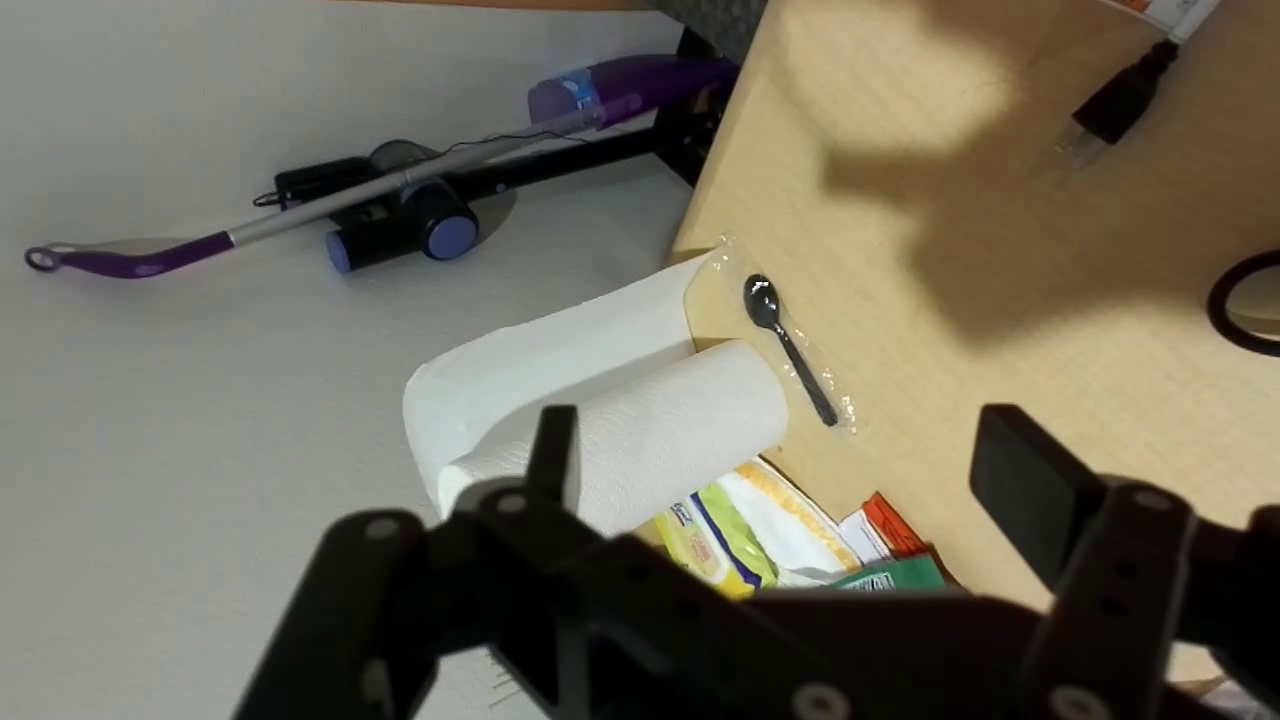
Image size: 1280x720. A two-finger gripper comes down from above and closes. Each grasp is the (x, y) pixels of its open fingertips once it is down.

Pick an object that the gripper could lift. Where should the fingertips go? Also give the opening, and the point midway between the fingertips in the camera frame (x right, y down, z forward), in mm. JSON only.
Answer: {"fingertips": [[1097, 65], [1174, 116]], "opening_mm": 46, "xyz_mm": [247, -137, 370]}

